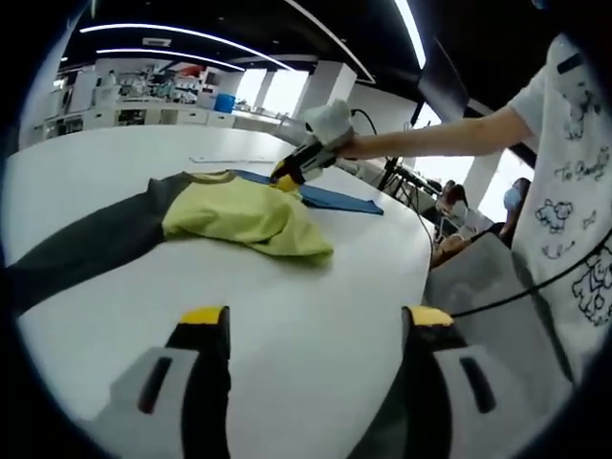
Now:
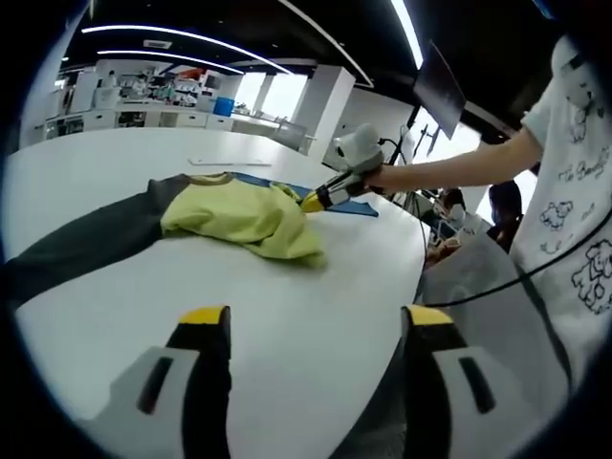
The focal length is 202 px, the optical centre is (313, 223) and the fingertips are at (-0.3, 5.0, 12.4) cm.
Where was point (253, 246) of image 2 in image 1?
[260, 245]
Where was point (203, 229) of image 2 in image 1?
[207, 231]
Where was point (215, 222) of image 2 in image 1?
[219, 222]
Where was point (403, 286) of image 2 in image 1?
[409, 286]
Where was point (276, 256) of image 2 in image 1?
[286, 254]
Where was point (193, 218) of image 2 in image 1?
[196, 219]
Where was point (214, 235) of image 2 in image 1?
[219, 236]
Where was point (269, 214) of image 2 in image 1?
[275, 212]
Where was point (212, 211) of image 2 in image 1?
[216, 211]
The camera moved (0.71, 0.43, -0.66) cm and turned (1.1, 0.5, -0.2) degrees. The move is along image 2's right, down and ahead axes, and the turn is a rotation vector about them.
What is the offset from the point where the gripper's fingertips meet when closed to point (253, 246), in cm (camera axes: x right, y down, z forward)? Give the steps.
In image 1: (260, 245)
Lens distortion: small
Without the rotation = (260, 245) rotated by (-1.1, -0.5, 0.2) degrees = (258, 249)
Parallax in x = 258 - 253 = 5 px, too small to triangulate
Depth by eye ≈ 26.3 cm
Right of the camera ≈ -8.2 cm
Down from the camera ≈ 3.0 cm
From the fingertips = (right, down, depth) - fingertips = (-8.2, 3.0, 26.3) - (-0.3, 5.0, 12.4) = (-7.9, -2.0, 13.9) cm
Between the fingers? no
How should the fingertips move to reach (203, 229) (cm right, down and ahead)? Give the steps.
In image 1: (207, 231)
Lens distortion: too large to triangulate
Depth by eye ≈ 23.9 cm
Right of the camera ≈ -14.7 cm
Down from the camera ≈ 0.8 cm
From the fingertips = (right, down, depth) - fingertips = (-14.7, 0.8, 23.9) - (-0.3, 5.0, 12.4) = (-14.4, -4.2, 11.5) cm
Between the fingers? no
